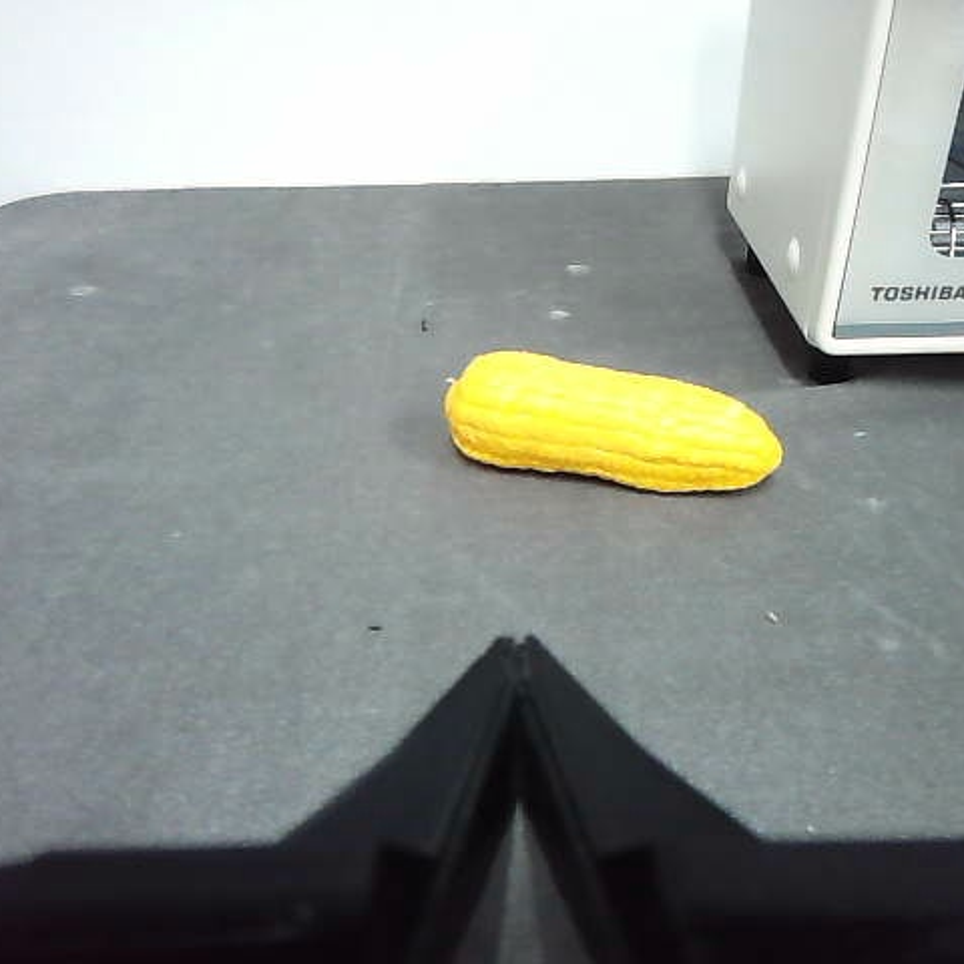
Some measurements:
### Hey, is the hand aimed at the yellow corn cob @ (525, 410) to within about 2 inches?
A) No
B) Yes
B

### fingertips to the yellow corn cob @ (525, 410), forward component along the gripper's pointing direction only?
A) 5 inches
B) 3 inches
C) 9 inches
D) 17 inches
C

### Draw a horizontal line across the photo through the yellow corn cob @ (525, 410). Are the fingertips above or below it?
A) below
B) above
A

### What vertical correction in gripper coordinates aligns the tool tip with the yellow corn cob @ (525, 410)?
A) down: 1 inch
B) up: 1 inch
A

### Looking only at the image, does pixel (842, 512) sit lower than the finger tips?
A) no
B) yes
A

